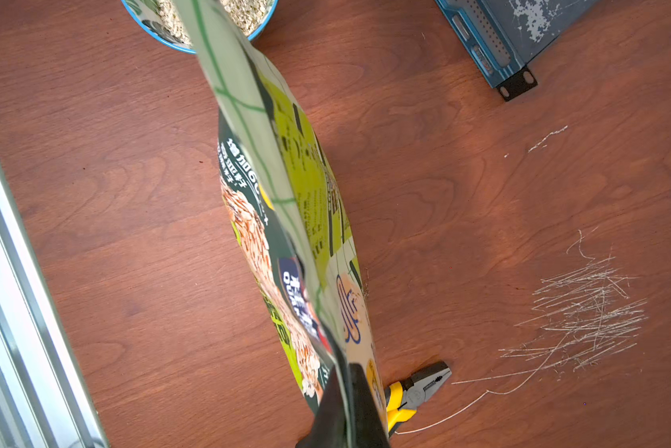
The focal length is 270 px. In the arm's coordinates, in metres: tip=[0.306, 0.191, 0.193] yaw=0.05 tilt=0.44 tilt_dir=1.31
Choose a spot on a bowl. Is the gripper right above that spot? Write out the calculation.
Bowl: pixel (143, 13)
Spot straight below the gripper: (326, 272)
Gap right in the image ≈ -0.140 m
Gap up in the image ≈ 0.195 m
Image right, in the arm's axes = (cos(yaw), sin(yaw)) = (cos(0.05), sin(0.05)) = (0.999, 0.050)
Image up, in the arm's axes = (-sin(yaw), cos(yaw)) = (-0.050, 0.999)
Move = gap right × image right + gap up × image up = -0.140 × (0.999, 0.050) + 0.195 × (-0.050, 0.999) = (-0.150, 0.188) m
Goal = tip + move = (0.306, 0.191) + (-0.150, 0.188) = (0.156, 0.379) m
Length of the move = √((-0.150)² + 0.188²) = 0.241 m
Lined up (within 0.02 m)? 0.241 ≥ 0.02, so no
